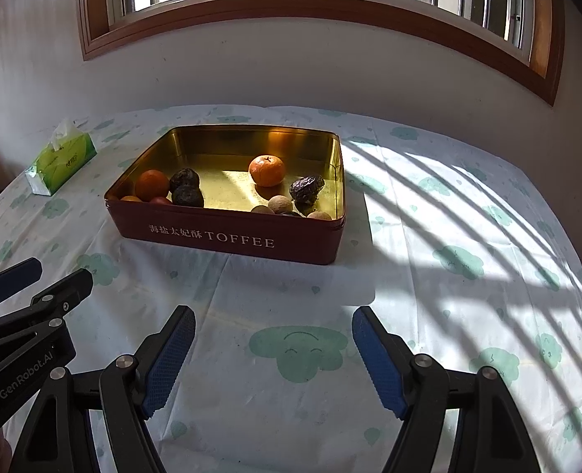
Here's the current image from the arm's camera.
Camera-to-spot at pixel (299,235) range? Round it. Use a full sentence.
=> The distance from the camera to the spot at pixel (299,235) is 20 centimetres.
Looking at this photo, what's the depth of the spot at pixel (292,25)? Round it. Use a full sentence.
=> The camera is separated from the spot at pixel (292,25) by 46 centimetres.
Need depth of the spot at pixel (220,212) from the camera. Round it. Use a full sentence.
=> In camera coordinates, the spot at pixel (220,212) has a depth of 19 centimetres.
How far do you reckon the spot at pixel (277,422) is from the spot at pixel (292,25)? Round it. Use a full sentence.
=> The real-world distance between the spot at pixel (277,422) and the spot at pixel (292,25) is approximately 71 centimetres.
depth from camera for the spot at pixel (352,161)
Round it. Use a full sentence.
=> The spot at pixel (352,161) has a depth from the camera of 36 centimetres.
Is the camera closer to the spot at pixel (393,194) than to the spot at pixel (187,74)?
=> yes
camera to the spot at pixel (277,422) distance pls
Round it. Use a full sentence.
=> The camera's distance to the spot at pixel (277,422) comes out to 13 centimetres.
